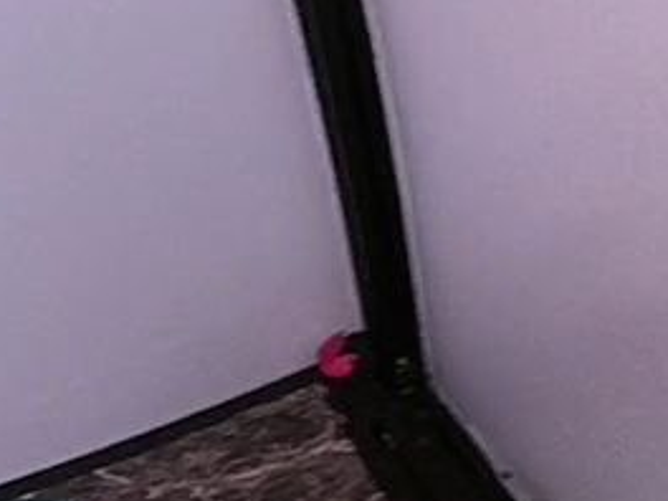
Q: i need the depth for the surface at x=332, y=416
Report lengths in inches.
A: It's about 20 in away.
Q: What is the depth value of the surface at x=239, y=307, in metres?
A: The depth is 0.54 m.
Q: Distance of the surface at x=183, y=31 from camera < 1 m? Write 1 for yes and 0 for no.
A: 1
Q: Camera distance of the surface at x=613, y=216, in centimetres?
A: Approximately 32 cm.
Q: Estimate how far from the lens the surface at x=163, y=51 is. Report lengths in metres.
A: Roughly 0.44 m.
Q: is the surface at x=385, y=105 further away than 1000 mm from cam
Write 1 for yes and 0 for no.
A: 0
